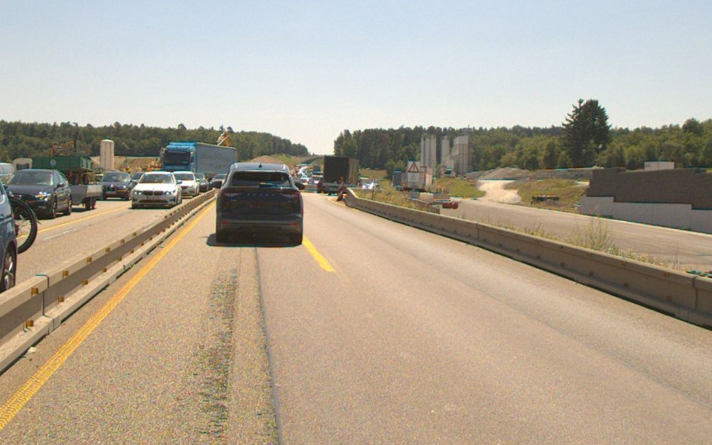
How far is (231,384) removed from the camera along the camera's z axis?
23.6 feet

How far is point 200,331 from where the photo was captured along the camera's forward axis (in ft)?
31.5

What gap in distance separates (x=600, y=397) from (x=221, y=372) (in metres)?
2.74

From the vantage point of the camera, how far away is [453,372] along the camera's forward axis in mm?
8102

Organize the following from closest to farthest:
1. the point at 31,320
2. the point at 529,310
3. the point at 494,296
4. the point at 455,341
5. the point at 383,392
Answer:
the point at 383,392
the point at 31,320
the point at 455,341
the point at 529,310
the point at 494,296

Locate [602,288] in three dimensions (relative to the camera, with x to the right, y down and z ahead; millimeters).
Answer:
(3565, 904, 15139)

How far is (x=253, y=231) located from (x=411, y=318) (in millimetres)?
9366

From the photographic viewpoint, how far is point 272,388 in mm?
7099

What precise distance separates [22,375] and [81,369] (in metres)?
0.48

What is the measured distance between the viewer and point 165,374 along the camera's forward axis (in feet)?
24.7

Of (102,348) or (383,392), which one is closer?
(383,392)

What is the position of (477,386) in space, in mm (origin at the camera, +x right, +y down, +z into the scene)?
(872, 1127, 7535)

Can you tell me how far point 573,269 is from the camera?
1673 centimetres

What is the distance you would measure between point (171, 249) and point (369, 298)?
299 inches

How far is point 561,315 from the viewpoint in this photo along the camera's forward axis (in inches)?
461

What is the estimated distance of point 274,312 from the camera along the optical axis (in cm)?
1091

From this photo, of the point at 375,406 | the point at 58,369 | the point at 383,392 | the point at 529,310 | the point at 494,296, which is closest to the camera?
the point at 375,406

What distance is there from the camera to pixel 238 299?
466 inches

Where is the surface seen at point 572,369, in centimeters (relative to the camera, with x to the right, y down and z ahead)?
(173, 112, 839)

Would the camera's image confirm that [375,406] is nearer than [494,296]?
Yes

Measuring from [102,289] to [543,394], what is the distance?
6.77 m

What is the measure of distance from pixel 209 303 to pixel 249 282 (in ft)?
7.21

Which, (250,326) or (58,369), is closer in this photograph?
(58,369)
